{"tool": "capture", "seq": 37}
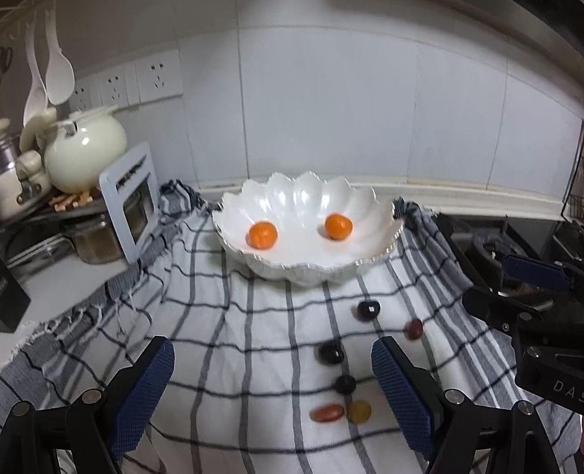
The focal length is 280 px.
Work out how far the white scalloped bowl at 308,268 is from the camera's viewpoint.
0.305 metres.
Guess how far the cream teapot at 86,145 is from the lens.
0.329 metres.
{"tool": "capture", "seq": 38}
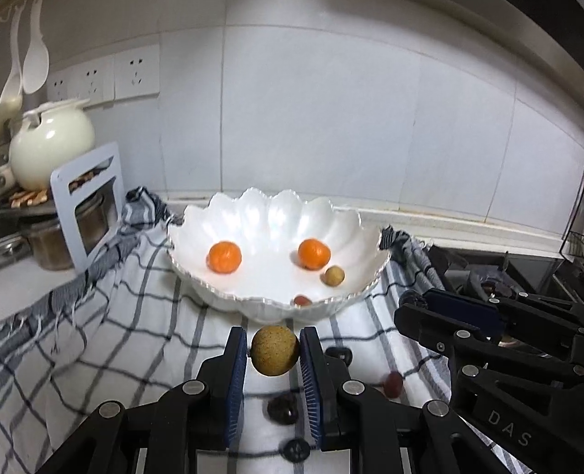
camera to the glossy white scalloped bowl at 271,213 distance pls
0.473 metres.
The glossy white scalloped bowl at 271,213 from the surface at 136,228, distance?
0.231 metres.
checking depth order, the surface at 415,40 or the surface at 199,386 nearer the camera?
The surface at 199,386.
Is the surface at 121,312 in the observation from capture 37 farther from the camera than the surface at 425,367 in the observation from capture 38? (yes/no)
Yes.
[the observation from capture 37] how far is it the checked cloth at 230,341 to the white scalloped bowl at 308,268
0.122 metres.
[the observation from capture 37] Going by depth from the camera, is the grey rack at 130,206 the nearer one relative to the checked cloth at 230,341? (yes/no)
No.
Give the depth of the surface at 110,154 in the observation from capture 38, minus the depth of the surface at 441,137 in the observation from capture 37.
-0.146 metres.
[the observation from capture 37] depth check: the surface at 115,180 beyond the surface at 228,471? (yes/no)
Yes.
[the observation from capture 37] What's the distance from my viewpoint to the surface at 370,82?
0.459 metres.
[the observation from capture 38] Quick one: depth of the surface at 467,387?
0.076 metres.
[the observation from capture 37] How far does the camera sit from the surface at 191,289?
0.372 metres.
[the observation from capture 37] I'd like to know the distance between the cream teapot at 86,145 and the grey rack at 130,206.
0.133 metres.
